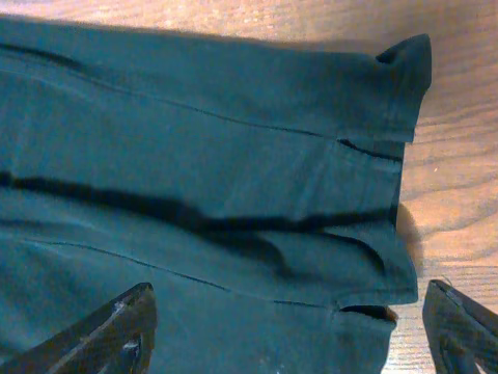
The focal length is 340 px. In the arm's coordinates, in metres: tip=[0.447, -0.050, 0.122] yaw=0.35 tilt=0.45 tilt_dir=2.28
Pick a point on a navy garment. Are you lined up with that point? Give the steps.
Navy garment: pixel (181, 160)
Going straight down, the gripper lands at: (319, 239)
Gap right in the image ≈ -0.100 m
Gap up in the image ≈ 0.050 m
Image right, in the arm's axes = (cos(yaw), sin(yaw)) = (cos(0.35), sin(0.35)) = (0.939, 0.343)
Image up, in the arm's axes = (-sin(yaw), cos(yaw)) = (-0.343, 0.939)
Move = gap right · image right + gap up · image up = -0.100 · (0.939, 0.343) + 0.050 · (-0.343, 0.939) = (-0.111, 0.013) m
Goal = tip + move = (0.447, -0.050) + (-0.111, 0.013) = (0.336, -0.037) m
Distance to move = √((-0.111)² + 0.013²) = 0.112 m
Lined up (within 0.02 m)? 0.112 ≥ 0.02, so no
